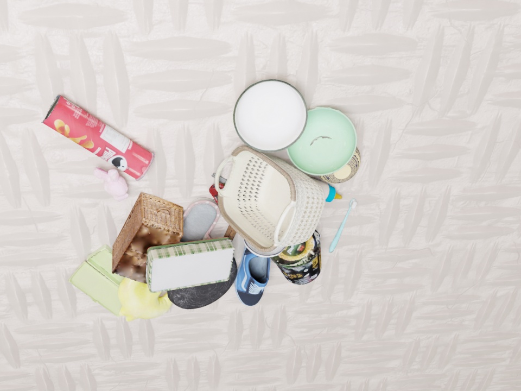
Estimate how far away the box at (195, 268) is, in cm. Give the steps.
Opposite edges: (145, 270), (233, 257)
Physical size parallel to the image plane ≈ 20.9 cm
Size in pixels = √((233 - 145)² + (270 - 257)²) = 89 px
Focal length ≈ 500 px
Depth = focal length × physical size / size in pixels = 500 × 20.9 / 89 = 117.4 cm
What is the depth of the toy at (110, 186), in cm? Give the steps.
Opposite edges: (98, 167), (120, 200)
Physical size parallel to the image plane ≈ 9.0 cm
Size in pixels = √((120 - 98)² + (200 - 167)²) = 40 px
Depth = focal length × physical size / size in pixels = 500 × 9.0 / 40 = 112.5 cm
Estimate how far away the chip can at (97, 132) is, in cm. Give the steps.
Opposite edges: (49, 108), (148, 167)
Physical size parallel to the image plane ≈ 24.6 cm
Size in pixels = √((148 - 49)² + (167 - 108)²) = 115 px
Depth = focal length × physical size / size in pixels = 500 × 24.6 / 115 = 107.0 cm
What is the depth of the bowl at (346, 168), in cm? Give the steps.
Opposite edges: (316, 178), (357, 147)
Physical size parallel to the image plane ≈ 11.9 cm
Size in pixels = √((357 - 316)² + (178 - 147)²) = 51 px
Depth = focal length × physical size / size in pixels = 500 × 11.9 / 51 = 116.7 cm
